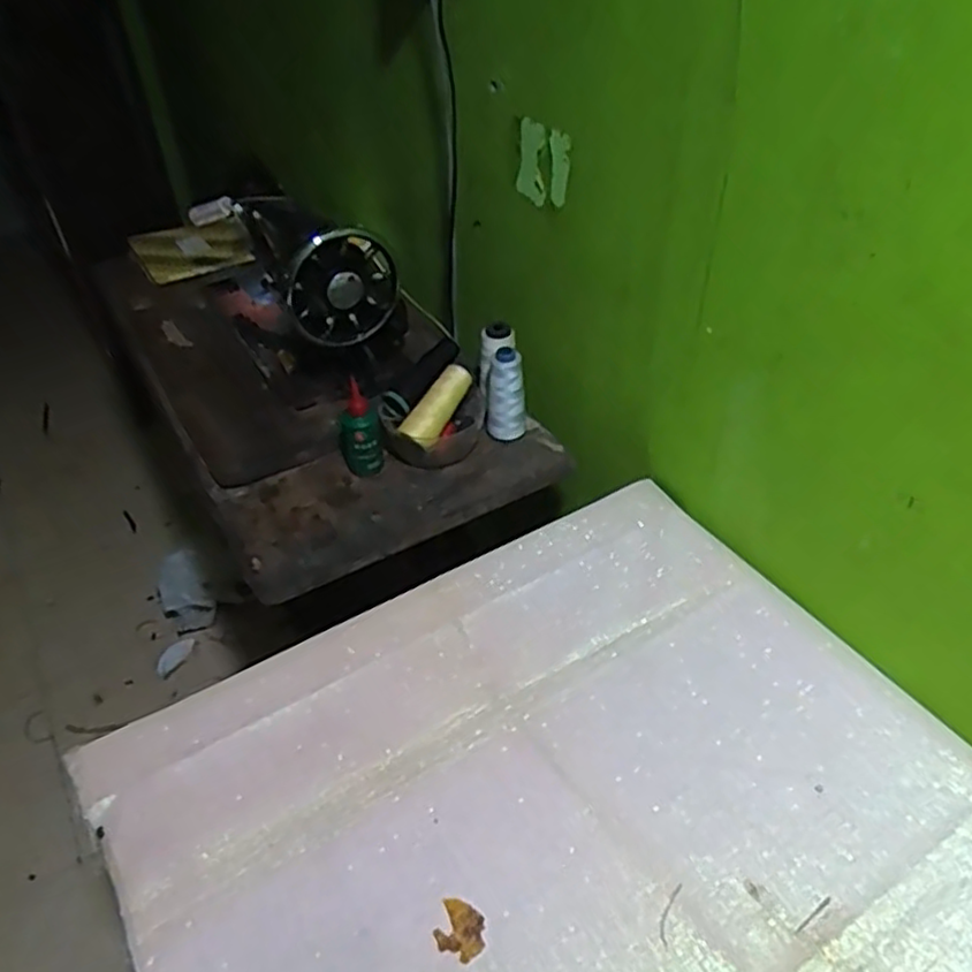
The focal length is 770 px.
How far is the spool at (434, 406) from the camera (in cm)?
90.1
